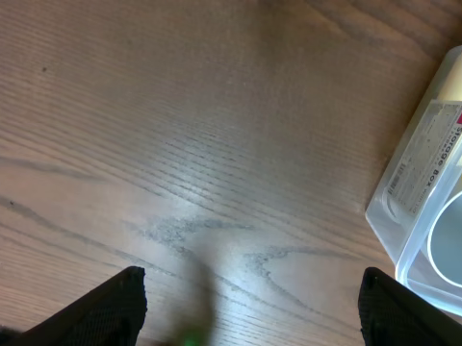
Input: Is the container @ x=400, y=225 beyond where the jaws end up after a 20 centimeters advance along their pointing direction?
Output: no
Input: Is the printed label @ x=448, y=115 on the left or right of the gripper as seen in the photo?
Output: right
Input: Is the printed label beyond where the jaws end up after a 20 centimeters advance along their pointing direction?
Output: no
